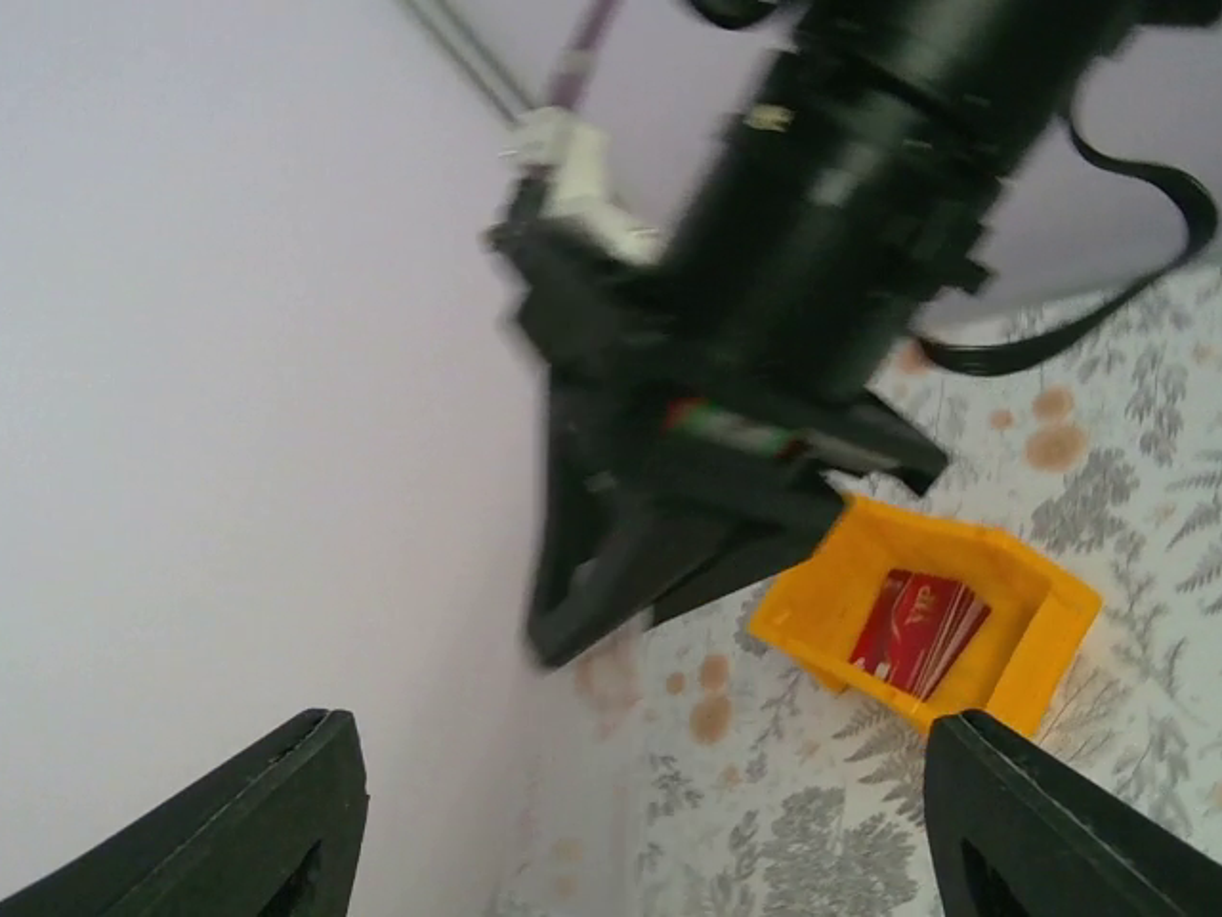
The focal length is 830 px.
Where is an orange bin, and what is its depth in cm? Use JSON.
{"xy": [810, 616], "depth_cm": 59.2}
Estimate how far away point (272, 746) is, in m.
0.082
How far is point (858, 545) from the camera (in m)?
0.600
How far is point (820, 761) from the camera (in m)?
0.562
